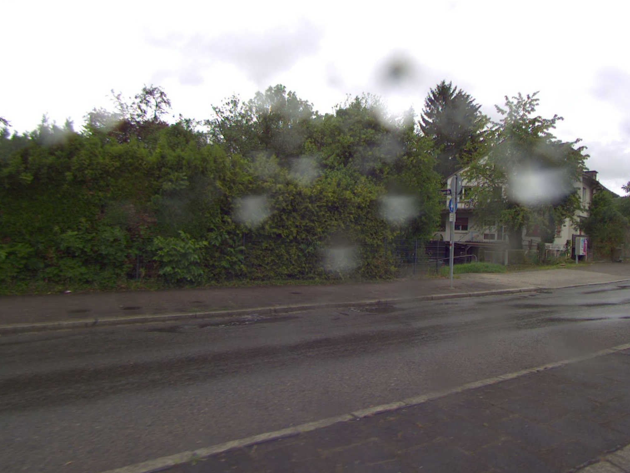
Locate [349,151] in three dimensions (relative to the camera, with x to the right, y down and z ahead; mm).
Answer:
(1310, -3122, 15682)

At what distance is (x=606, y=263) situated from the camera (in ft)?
76.4

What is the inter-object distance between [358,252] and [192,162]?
18.2 feet

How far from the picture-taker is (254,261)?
11028 mm

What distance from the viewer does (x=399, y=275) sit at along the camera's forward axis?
44.3 feet

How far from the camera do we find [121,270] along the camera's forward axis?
9599mm

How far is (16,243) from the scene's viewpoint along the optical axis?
847 cm

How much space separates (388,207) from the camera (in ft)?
44.1

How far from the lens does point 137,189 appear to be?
30.9ft

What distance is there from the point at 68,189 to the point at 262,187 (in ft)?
14.2

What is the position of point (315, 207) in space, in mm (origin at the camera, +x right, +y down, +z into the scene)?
(10, -791, 11833)

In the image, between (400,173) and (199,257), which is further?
(400,173)

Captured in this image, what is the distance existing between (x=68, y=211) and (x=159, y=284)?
2.38 meters

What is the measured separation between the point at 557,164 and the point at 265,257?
985 inches

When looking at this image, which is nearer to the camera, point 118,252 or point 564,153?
point 118,252

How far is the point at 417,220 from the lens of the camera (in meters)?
14.9

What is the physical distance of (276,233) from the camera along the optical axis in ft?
37.1

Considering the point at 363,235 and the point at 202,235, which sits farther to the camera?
the point at 363,235

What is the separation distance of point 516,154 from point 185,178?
25326 mm

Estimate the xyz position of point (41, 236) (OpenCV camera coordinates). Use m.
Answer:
(-5.63, -0.01, 8.68)

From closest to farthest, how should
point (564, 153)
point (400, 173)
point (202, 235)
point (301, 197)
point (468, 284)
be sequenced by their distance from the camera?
1. point (202, 235)
2. point (301, 197)
3. point (468, 284)
4. point (400, 173)
5. point (564, 153)

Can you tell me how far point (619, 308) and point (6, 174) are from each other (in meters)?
13.0

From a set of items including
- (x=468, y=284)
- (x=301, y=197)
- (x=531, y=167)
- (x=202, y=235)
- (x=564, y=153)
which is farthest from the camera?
(x=531, y=167)
